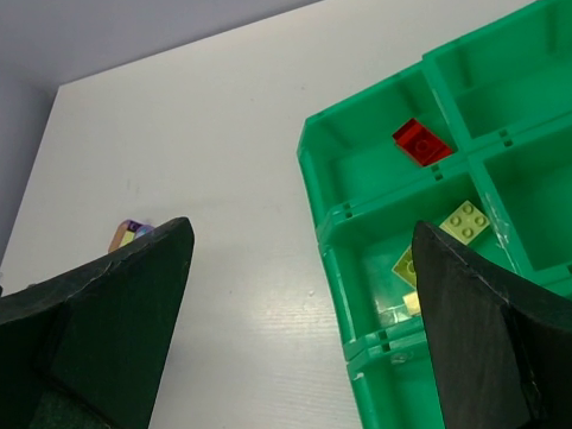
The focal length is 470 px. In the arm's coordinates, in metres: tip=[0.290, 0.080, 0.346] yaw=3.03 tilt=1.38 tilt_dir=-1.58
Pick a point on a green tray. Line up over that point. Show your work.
Green tray: pixel (564, 127)
Going straight down, the gripper lands at: (488, 346)
Offset right in the picture ~ 0.096 m
Offset up in the picture ~ 0.152 m
Picture right, in the arm's axes = (cos(yaw), sin(yaw)) = (cos(3.03), sin(3.03)) = (-0.994, 0.111)
Picture up, in the arm's axes = (-sin(yaw), cos(yaw)) = (-0.111, -0.994)
Move = offset right * picture right + offset up * picture up = 0.096 * (-0.994, 0.111) + 0.152 * (-0.111, -0.994) = (-0.112, -0.140) m
Goal = tip + move = (0.290, 0.080) + (-0.112, -0.140) = (0.178, -0.060) m
Distance to move = sqrt((-0.112)**2 + (-0.140)**2) = 0.179 m
Lined up to begin with (within 0.02 m)? 0.179 >= 0.02, so no
